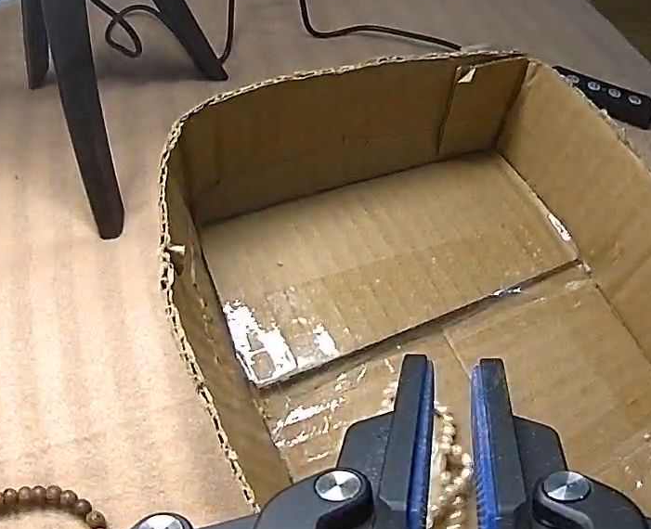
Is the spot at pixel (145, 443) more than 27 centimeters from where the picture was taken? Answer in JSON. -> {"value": false}
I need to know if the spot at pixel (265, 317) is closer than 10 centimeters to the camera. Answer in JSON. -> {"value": false}
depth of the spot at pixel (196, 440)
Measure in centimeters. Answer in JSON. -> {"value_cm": 19.8}
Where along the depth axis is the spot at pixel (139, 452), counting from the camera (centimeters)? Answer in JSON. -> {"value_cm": 19.4}
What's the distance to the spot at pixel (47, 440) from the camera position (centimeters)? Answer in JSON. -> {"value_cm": 19.3}
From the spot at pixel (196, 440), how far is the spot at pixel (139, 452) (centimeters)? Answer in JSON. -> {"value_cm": 2.2}
